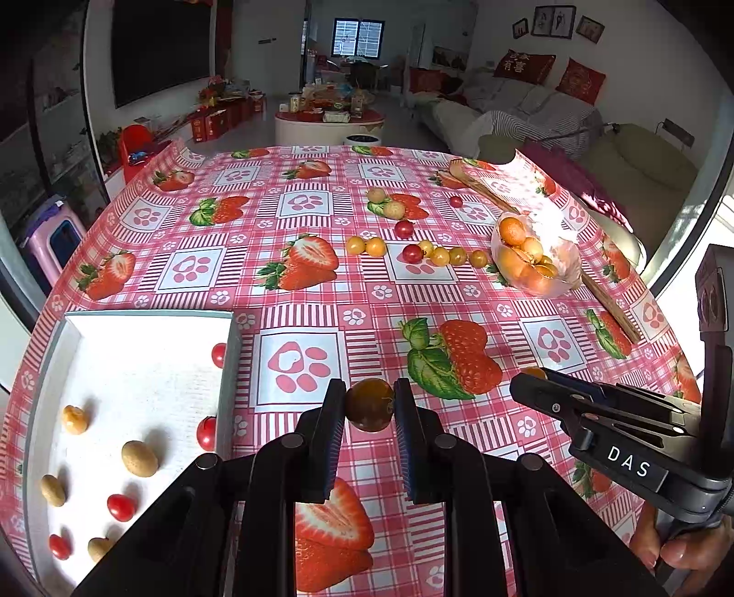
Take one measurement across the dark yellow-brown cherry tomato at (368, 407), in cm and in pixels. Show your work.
Actual span ≈ 2.4 cm
Edge pixels: (367, 432), (371, 378)
Span in pixels = √((371 − 367)² + (432 − 378)²) = 54 px
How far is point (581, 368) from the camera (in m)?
0.24
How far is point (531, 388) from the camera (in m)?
0.14
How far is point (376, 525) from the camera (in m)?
0.14
